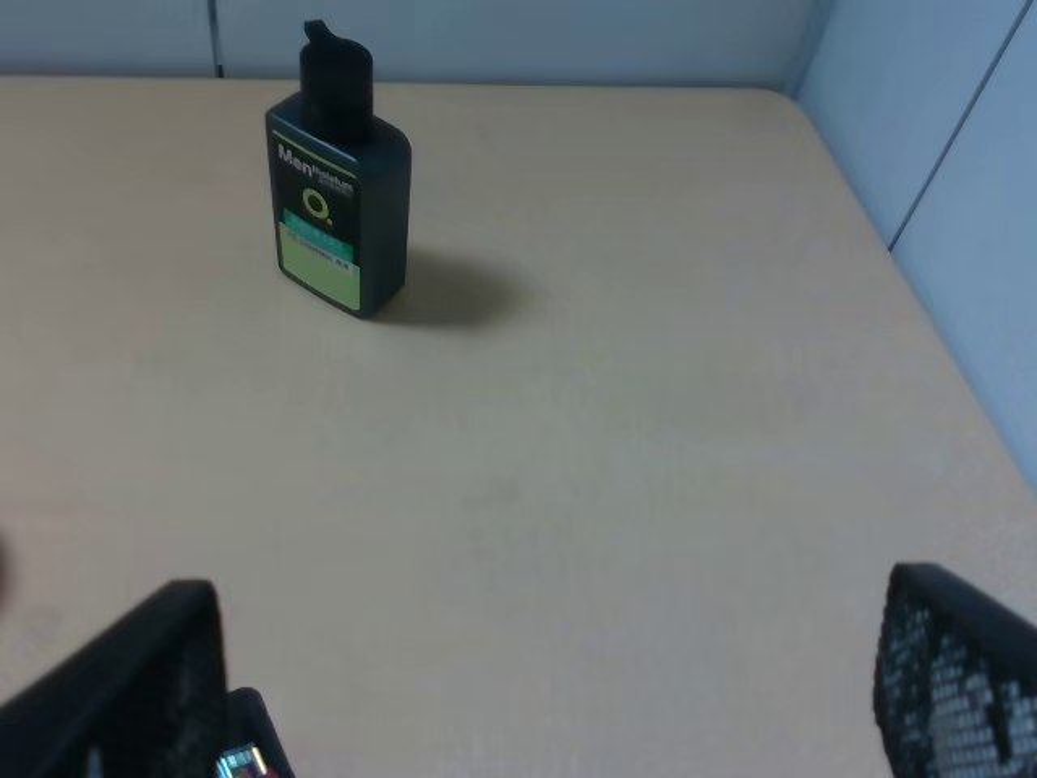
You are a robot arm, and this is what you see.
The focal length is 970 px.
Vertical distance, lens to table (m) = 0.374
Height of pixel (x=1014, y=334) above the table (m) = 0.033
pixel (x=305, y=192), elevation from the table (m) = 0.074
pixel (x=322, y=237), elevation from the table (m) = 0.050
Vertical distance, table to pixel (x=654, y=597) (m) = 0.000
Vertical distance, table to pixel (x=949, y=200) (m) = 0.046
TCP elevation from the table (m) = 0.264
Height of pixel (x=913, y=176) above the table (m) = 0.034
